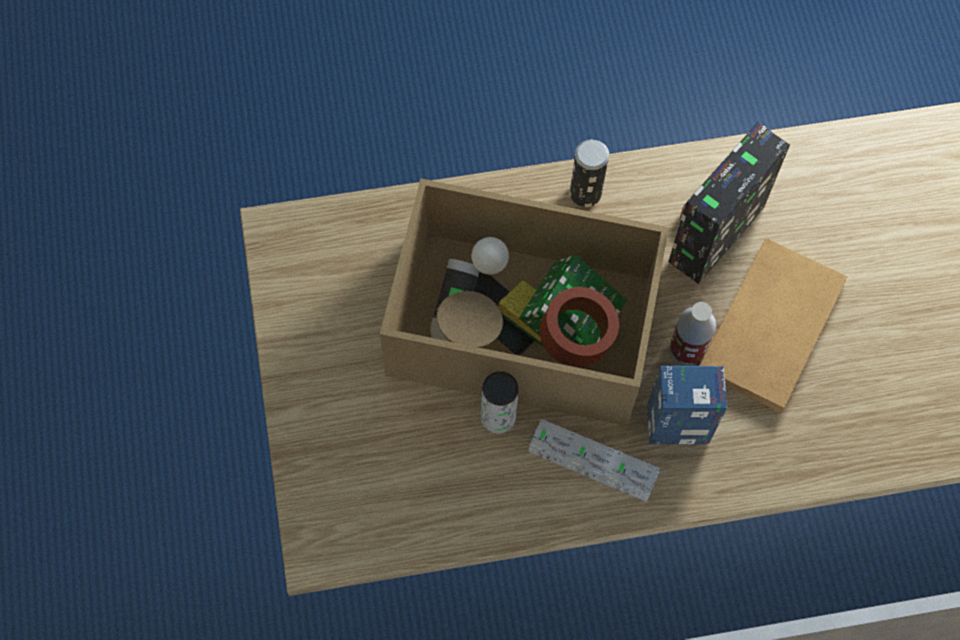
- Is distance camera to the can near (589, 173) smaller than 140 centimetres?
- no
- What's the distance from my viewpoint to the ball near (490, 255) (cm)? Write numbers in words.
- two hundred twenty centimetres
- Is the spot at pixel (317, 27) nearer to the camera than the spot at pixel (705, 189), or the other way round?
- the spot at pixel (705, 189)
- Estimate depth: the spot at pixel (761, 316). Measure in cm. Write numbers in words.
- two hundred twenty-eight centimetres
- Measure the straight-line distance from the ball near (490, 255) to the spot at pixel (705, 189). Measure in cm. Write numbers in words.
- thirty-three centimetres
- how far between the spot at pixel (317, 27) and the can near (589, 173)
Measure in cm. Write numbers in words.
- one hundred thirty-three centimetres
